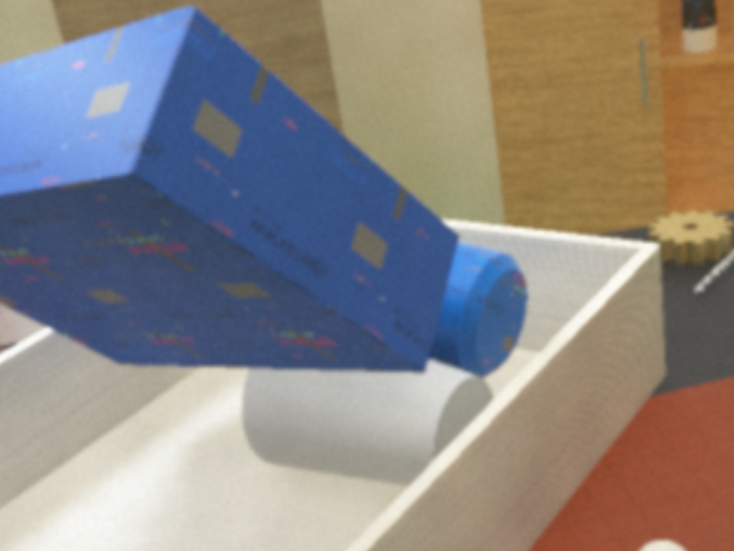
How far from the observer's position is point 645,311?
524 mm

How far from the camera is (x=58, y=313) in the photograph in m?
0.493

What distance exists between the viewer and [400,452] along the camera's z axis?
45.3cm

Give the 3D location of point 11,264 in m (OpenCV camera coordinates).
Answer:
(-0.148, -0.005, 0.439)

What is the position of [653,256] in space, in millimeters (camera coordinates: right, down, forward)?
(140, -9, 522)

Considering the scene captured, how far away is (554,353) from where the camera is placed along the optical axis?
0.447 m

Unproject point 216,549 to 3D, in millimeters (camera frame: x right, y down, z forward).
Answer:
(-68, 124, 479)

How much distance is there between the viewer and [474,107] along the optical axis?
278.2cm

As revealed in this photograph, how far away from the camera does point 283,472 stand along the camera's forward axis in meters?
0.526

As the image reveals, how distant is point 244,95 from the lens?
356 mm

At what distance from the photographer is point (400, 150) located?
2891mm

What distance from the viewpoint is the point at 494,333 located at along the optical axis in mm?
499
